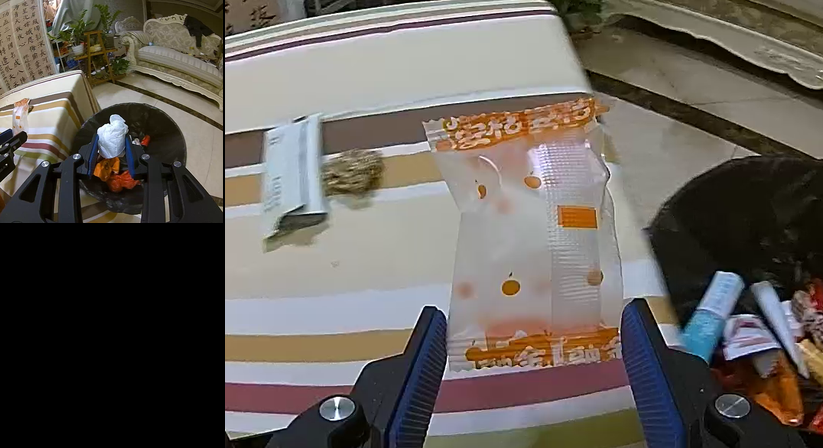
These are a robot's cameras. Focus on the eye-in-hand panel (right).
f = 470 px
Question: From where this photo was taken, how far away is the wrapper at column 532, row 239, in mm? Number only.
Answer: 113

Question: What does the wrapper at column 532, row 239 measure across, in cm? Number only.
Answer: 4.0

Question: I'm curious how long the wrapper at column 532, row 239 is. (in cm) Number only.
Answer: 6.9

